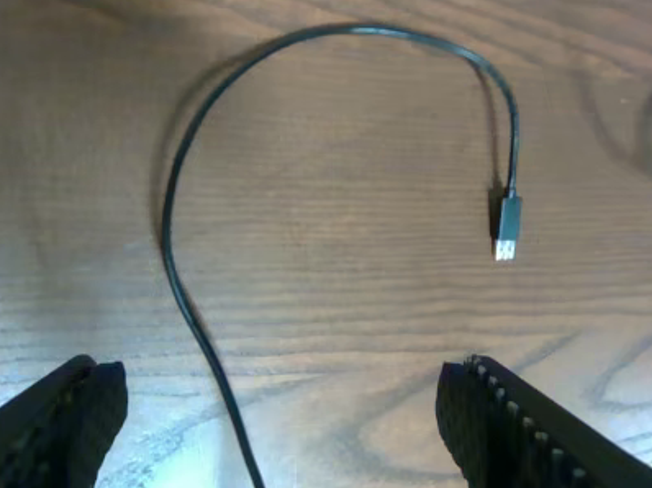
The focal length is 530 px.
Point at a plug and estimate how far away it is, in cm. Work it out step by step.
Pixel: (507, 233)
Endpoints: (504, 259), (513, 195)
Span in pixels = sqrt((513 - 504)**2 + (259 - 195)**2) = 65 px
Real span ~ 4.0 cm
Depth = focal length * real span / span in pixels = 530 * 4.0 / 65 = 32.6 cm
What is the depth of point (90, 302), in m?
0.240
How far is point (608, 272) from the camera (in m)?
0.373
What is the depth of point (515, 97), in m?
0.350
